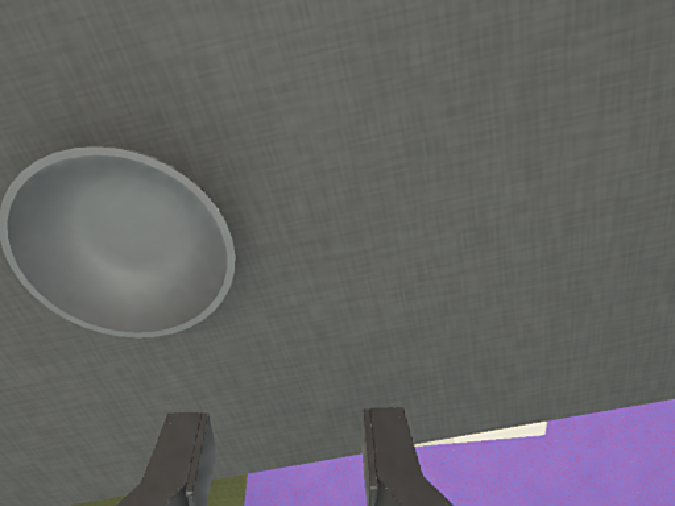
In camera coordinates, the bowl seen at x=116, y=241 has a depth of 22.8 centimeters.
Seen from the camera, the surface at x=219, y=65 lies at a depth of 19.4 centimeters.
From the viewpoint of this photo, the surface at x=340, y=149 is 21.4 centimeters away.
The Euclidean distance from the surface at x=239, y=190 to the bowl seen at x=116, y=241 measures 5.8 centimeters.
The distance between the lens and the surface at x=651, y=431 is 158.8 centimeters.
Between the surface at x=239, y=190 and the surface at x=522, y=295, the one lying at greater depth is the surface at x=522, y=295.
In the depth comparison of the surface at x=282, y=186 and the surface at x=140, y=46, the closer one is the surface at x=140, y=46.
